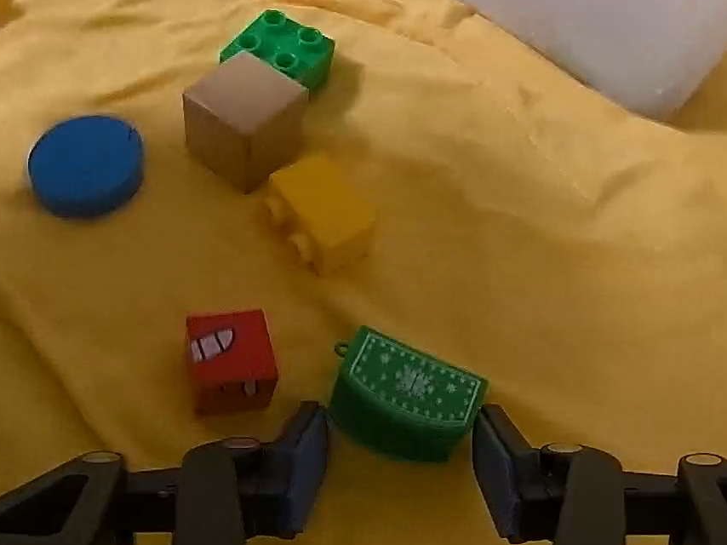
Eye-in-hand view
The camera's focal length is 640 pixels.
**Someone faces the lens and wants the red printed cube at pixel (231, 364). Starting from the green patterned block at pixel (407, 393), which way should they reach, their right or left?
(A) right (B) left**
A

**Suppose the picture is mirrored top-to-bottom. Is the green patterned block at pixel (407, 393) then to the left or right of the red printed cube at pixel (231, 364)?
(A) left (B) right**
B

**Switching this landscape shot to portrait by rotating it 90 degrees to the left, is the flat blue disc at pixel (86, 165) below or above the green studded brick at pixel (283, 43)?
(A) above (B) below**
B

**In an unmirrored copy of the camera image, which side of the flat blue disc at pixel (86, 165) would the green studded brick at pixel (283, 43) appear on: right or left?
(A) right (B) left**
A

